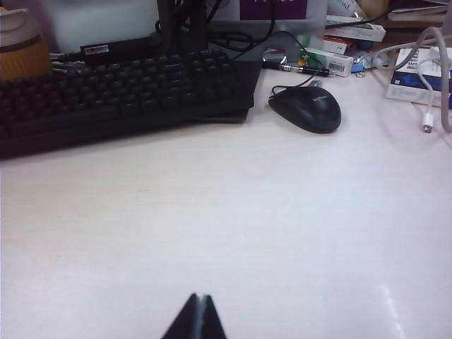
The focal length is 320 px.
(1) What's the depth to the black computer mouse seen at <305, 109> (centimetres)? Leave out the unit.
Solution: 38.9
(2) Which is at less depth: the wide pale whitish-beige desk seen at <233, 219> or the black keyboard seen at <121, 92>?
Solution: wide pale whitish-beige desk
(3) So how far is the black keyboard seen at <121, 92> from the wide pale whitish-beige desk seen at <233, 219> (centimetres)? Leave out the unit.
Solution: 23.2
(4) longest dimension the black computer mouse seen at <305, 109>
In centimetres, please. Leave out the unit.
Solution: 8.9
